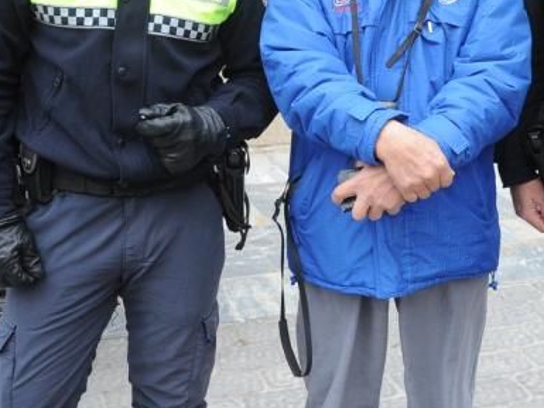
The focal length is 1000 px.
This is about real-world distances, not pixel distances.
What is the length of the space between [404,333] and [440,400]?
0.62 feet

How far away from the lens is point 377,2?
2.37 m

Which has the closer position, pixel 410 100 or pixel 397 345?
pixel 410 100

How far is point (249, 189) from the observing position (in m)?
6.45

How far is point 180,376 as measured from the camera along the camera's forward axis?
257 centimetres

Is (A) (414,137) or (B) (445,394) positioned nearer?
(A) (414,137)

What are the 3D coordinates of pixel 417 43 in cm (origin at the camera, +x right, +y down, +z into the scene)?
(35, -38, 235)

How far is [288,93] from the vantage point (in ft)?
7.68

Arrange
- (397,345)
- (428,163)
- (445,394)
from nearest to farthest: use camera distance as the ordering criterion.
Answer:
1. (428,163)
2. (445,394)
3. (397,345)

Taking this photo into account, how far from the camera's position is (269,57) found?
239 cm

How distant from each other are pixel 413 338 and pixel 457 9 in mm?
839

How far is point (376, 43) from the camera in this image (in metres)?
2.38

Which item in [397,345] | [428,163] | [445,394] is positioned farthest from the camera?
[397,345]

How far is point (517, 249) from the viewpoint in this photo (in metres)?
5.29

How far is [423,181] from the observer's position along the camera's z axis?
2.18 metres

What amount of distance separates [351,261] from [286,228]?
0.29 m

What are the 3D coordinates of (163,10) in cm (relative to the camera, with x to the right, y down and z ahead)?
(-26, -46, 238)

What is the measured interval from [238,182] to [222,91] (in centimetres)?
27

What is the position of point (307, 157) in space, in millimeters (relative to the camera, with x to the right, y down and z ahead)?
(90, -118, 2525)

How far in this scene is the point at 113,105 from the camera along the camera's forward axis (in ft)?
7.79

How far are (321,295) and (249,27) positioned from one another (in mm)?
711

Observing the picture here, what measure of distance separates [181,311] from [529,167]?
37.5 inches
